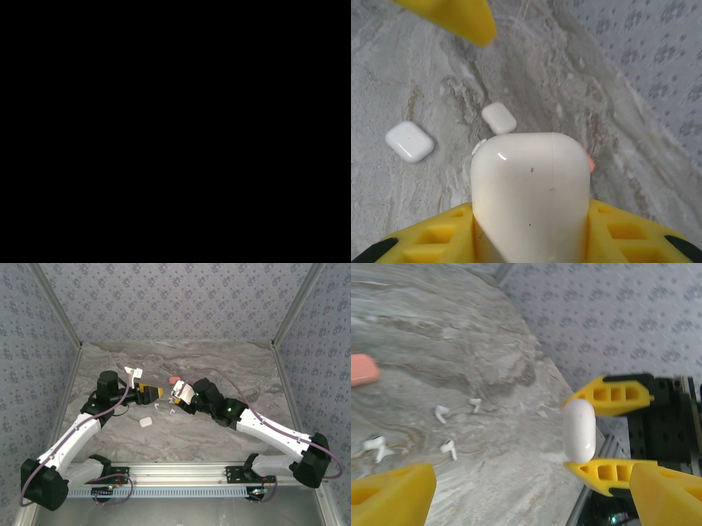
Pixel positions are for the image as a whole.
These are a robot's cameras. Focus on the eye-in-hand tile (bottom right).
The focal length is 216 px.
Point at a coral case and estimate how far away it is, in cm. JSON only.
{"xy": [362, 370], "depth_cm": 28.9}
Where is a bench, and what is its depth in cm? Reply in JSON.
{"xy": [460, 329], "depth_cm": 50.6}
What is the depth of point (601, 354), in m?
0.744
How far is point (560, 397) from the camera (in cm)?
67.3
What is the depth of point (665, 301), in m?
0.615
